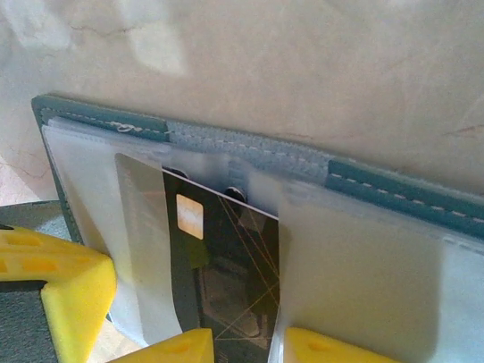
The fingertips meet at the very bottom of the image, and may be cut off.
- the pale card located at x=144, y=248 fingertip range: 4.3 cm
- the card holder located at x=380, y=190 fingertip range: 5.4 cm
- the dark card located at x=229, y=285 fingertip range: 1.7 cm
